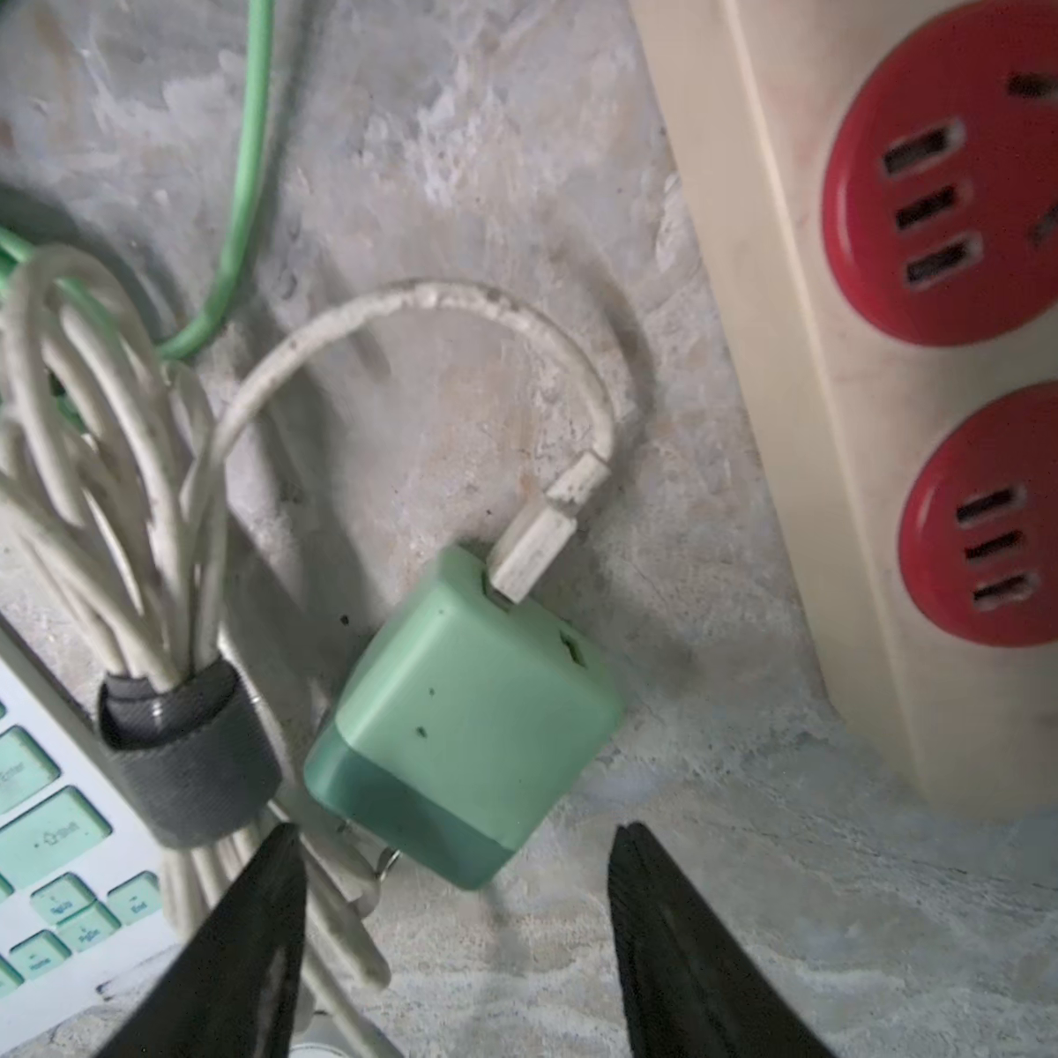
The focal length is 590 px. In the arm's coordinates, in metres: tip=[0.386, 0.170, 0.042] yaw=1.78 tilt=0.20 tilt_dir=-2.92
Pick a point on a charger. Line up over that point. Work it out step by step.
Charger: pixel (463, 714)
Where the gripper would land: (448, 806)
Offset right in the picture ≈ 0.003 m
Offset up in the picture ≈ 0.018 m
Picture right, in the arm's axes = (cos(yaw), sin(yaw)) = (cos(1.78), sin(1.78)) = (-0.208, 0.978)
Picture up, in the arm's axes = (-sin(yaw), cos(yaw)) = (-0.978, -0.208)
Move = offset right · picture right + offset up · picture up = 0.003 · (-0.208, 0.978) + 0.018 · (-0.978, -0.208) = (-0.018, -0.001) m
Target = tip + move = (0.386, 0.170) + (-0.018, -0.001) = (0.368, 0.169) m
Length of the move = √((-0.018)² + (-0.001)²) = 0.018 m
Already lined up (within 0.02 m)? 0.018 < 0.02, so yes
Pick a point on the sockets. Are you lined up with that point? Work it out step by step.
Sockets: pixel (986, 174)
Where the gripper would land: (448, 806)
Offset right in the picture ≈ 0.068 m
Offset up in the picture ≈ 0.095 m
Picture right, in the arm's axes = (cos(yaw), sin(yaw)) = (cos(1.78), sin(1.78)) = (-0.208, 0.978)
Picture up, in the arm's axes = (-sin(yaw), cos(yaw)) = (-0.978, -0.208)
Move = offset right · picture right + offset up · picture up = 0.068 · (-0.208, 0.978) + 0.095 · (-0.978, -0.208) = (-0.107, 0.047) m
Target = tip + move = (0.386, 0.170) + (-0.107, 0.047) = (0.279, 0.217) m
Length of the move = √((-0.107)² + 0.047²) = 0.117 m
Lined up (within 0.02 m)? 0.117 ≥ 0.02, so no
